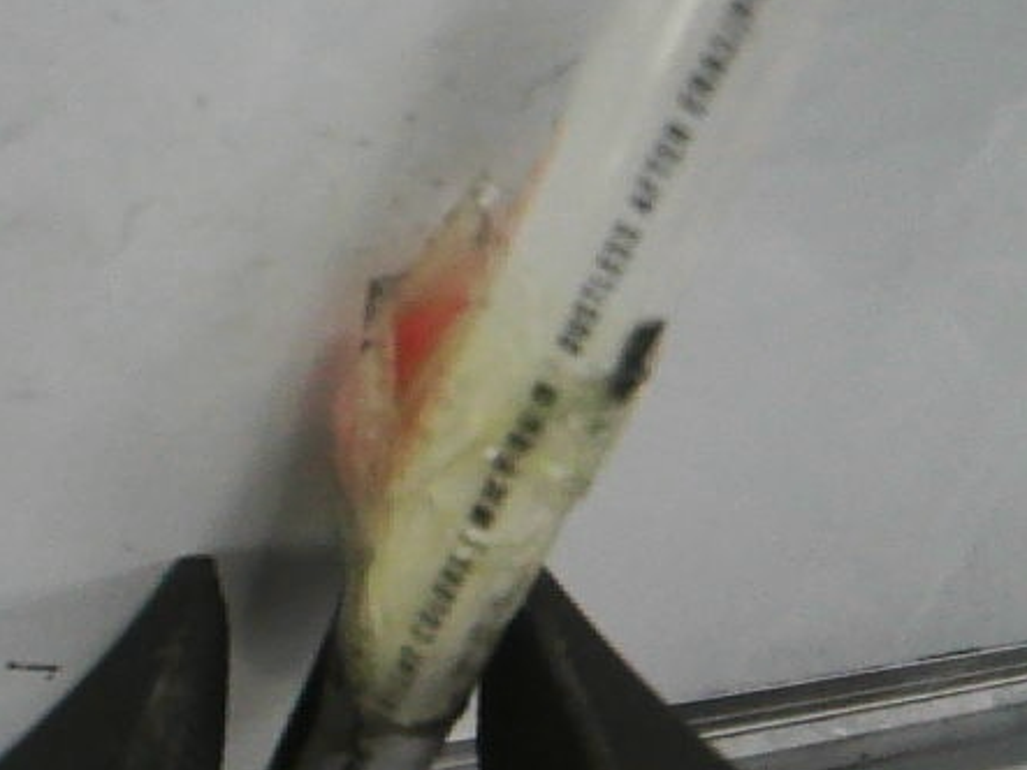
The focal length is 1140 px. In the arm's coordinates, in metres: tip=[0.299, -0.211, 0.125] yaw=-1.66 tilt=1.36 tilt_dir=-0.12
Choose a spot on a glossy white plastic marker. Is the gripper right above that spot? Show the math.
Glossy white plastic marker: at (506, 356)
Going straight down, the gripper lands at: (361, 640)
Gap right in the image ≈ 0.002 m
Gap up in the image ≈ -0.010 m, ignoring height (the point only appears above the landing spot because of the viewpoint)
Image right, in the arm's axes = (cos(yaw), sin(yaw)) = (cos(-1.66), sin(-1.66)) = (-0.089, -0.996)
Image up, in the arm's axes = (-sin(yaw), cos(yaw)) = (0.996, -0.089)
Move = gap right · image right + gap up · image up = 0.002 · (-0.089, -0.996) + (-0.010) · (0.996, -0.089) = (-0.010, -0.001) m
Target = tip + move = (0.299, -0.211) + (-0.010, -0.001) = (0.289, -0.212) m
Length of the move = √((-0.010)² + (-0.001)²) = 0.010 m
Lined up (within 0.02 m)? 0.010 < 0.02, so yes
